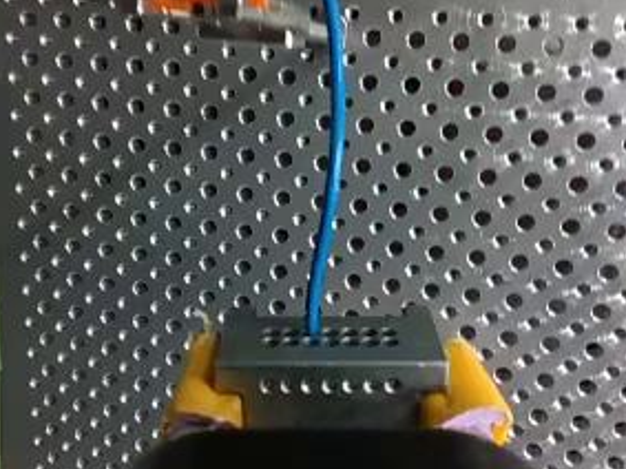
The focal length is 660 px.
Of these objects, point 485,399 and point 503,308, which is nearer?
point 485,399

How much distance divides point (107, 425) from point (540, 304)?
26.1 cm

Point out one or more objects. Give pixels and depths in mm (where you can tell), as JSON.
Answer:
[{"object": "blue cable", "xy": [332, 178]}, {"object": "grey connector", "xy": [326, 361], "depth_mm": 125}]

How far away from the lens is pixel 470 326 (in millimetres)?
338

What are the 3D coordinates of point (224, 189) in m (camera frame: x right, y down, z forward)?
(-0.046, -0.023, 0.347)

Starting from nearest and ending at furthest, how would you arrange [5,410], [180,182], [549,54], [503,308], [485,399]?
[485,399], [549,54], [503,308], [180,182], [5,410]

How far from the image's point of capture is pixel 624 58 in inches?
11.44

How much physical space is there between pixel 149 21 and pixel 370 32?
110 mm

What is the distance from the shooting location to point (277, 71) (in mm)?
327

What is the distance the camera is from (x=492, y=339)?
1.091ft

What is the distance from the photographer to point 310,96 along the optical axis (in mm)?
330

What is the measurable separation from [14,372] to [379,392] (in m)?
0.346

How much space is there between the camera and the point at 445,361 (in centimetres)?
12.5

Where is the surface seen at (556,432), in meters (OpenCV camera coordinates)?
(0.126, 0.102, 0.340)

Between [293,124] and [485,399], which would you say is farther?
[293,124]

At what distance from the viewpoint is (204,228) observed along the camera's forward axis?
14.05 inches

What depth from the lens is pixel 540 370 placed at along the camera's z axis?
0.330m

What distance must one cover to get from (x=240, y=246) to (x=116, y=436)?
149 millimetres
